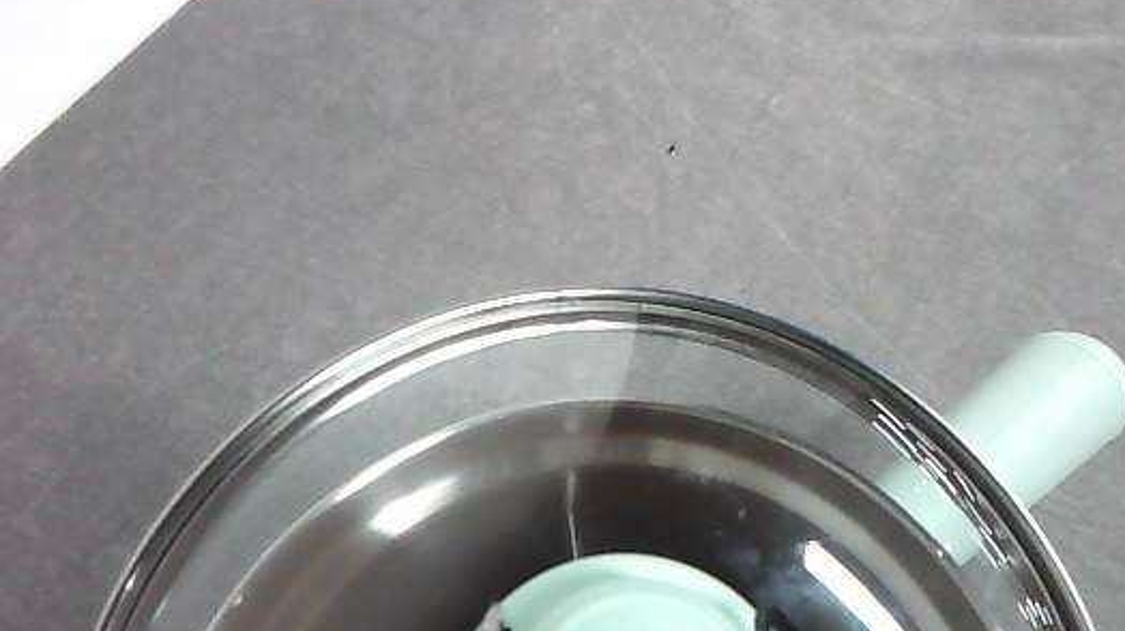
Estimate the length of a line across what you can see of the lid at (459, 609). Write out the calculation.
Actual size ≈ 15.8 cm
Opposite edges: (108, 609), (1080, 609)
Size in pixels = 1080 − 108 = 972 px
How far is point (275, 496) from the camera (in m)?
0.171
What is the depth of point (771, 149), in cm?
44.6
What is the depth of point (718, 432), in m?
0.181
